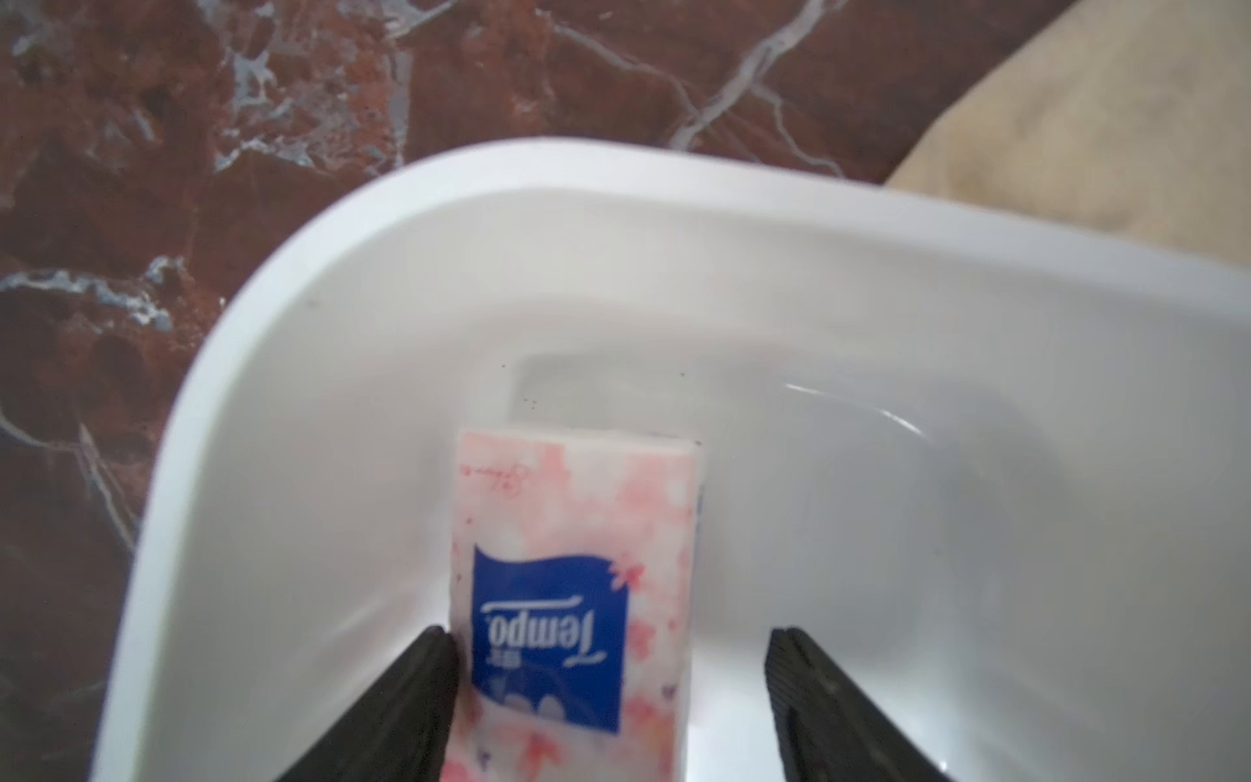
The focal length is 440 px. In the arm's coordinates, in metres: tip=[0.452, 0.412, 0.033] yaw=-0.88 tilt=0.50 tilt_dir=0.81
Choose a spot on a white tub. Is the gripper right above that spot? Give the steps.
White tub: at (892, 451)
Spot straight below the gripper: (613, 644)
Error right in the image ≈ 0.067 m
Error up in the image ≈ 0.038 m
Image right, in the arm's axes = (cos(yaw), sin(yaw)) = (cos(-0.88), sin(-0.88)) = (0.637, -0.771)
Image up, in the arm's axes = (-sin(yaw), cos(yaw)) = (0.771, 0.637)
Move = error right × image right + error up × image up = 0.067 × (0.637, -0.771) + 0.038 × (0.771, 0.637) = (0.072, -0.027) m
New position = tip + move = (0.452, 0.412) + (0.072, -0.027) = (0.524, 0.385) m
Distance to move = √(0.072² + (-0.027)²) = 0.077 m
Lined up (within 0.02 m)? 0.077 ≥ 0.02, so no
